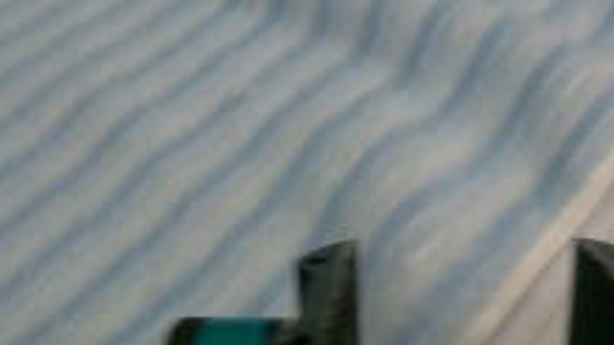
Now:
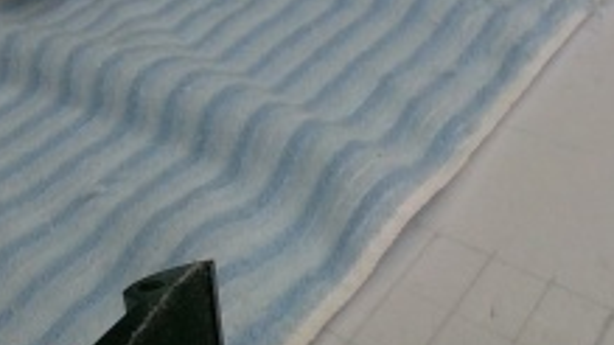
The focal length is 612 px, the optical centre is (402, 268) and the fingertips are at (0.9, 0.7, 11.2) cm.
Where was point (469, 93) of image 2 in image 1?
out of view
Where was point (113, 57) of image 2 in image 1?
out of view
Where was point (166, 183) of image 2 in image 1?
[331, 86]
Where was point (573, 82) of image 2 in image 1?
out of view
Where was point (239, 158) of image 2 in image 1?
[417, 58]
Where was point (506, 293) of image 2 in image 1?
out of view
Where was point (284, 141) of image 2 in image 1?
[476, 39]
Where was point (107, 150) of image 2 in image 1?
[256, 44]
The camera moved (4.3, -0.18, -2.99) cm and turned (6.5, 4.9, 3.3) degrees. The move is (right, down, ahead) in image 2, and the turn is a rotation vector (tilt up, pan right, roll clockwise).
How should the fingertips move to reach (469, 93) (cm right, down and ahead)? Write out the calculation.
In image 1: out of view, so can't triangulate
Depth by eye ≈ 24.1 cm
Right of the camera = (x − centre x) × depth ÷ focal length = (469 − 402) × 24.1 ÷ 612 = 2.6 cm
Down from the camera = (y − centre y) × depth ÷ focal length = (93 − 268) × 24.1 ÷ 612 = -6.9 cm
Offset = (right, down, depth) − fingertips = (2.6, -6.9, 24.1) − (0.9, 0.7, 11.2) = (1.7, -7.6, 12.9) cm
Is that point where the fingertips would close? no
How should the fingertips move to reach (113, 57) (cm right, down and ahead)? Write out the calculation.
In image 1: out of view, so can't triangulate
Depth by eye ≈ 25.6 cm
Right of the camera = (x − centre x) × depth ÷ focal length = (113 − 402) × 25.6 ÷ 612 = -12.1 cm
Down from the camera = (y − centre y) × depth ÷ focal length = (57 − 268) × 25.6 ÷ 612 = -8.8 cm
Offset = (right, down, depth) − fingertips = (-12.1, -8.8, 25.6) − (0.9, 0.7, 11.2) = (-13.0, -9.5, 14.4) cm
Is that point where the fingertips would close? no
